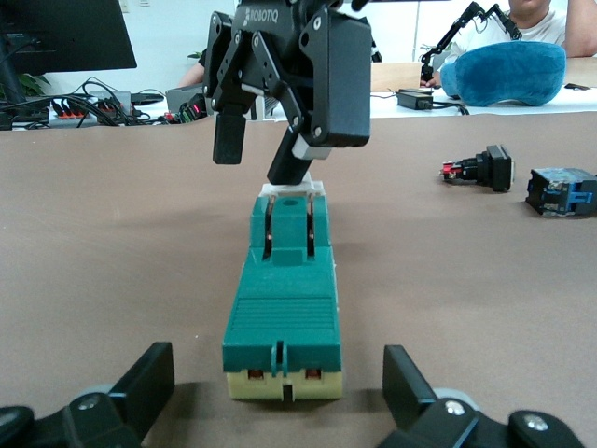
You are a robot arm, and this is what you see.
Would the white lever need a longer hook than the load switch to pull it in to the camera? yes
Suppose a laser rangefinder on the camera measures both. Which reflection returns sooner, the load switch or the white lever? the load switch
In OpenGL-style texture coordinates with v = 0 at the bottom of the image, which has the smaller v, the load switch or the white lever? the load switch
